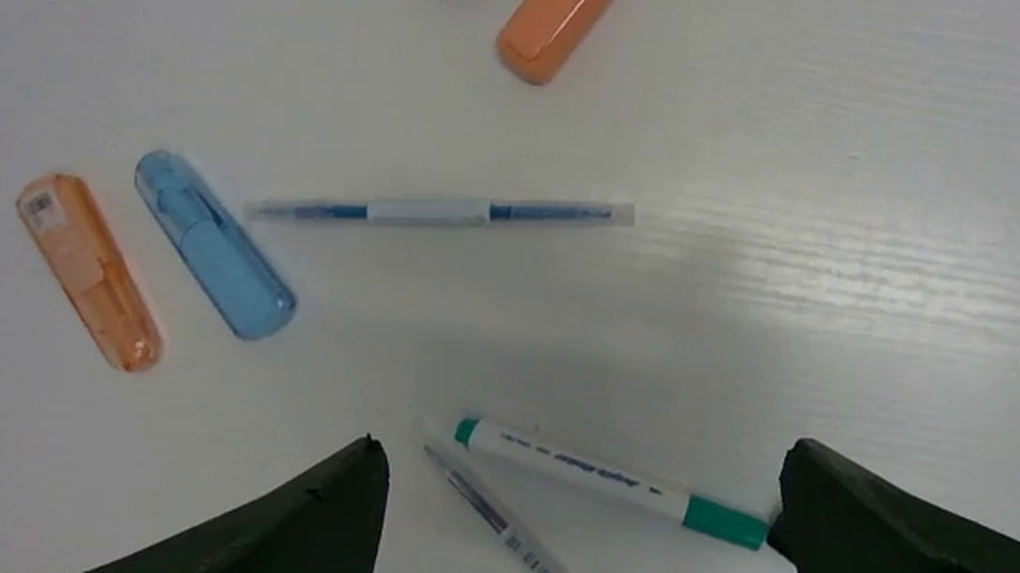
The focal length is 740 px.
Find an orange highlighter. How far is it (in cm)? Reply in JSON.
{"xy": [57, 208], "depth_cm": 29.2}
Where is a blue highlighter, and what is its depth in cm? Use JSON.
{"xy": [244, 287], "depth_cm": 28.4}
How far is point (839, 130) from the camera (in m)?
0.261
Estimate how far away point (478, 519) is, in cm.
29.3
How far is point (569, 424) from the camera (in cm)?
28.4
